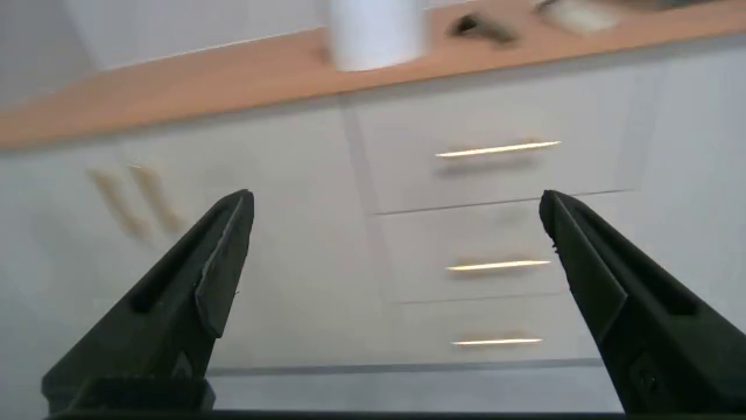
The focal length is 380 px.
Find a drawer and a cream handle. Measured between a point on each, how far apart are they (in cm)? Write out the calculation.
Drawer: at (493, 111), depth ≈ 52.6 cm
Cream handle: at (146, 176), depth ≈ 63.5 cm
Difference in the image plane ≈ 55.2 cm
Depth difference = 63.5 − 52.6 = 10.9 cm
Straight-line distance = √(difference in the image plane² + depth difference²) = √(55.2² + 10.9²) = 56.3 cm
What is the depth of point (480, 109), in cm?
52.5
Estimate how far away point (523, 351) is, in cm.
81.7
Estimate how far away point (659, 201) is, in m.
0.59
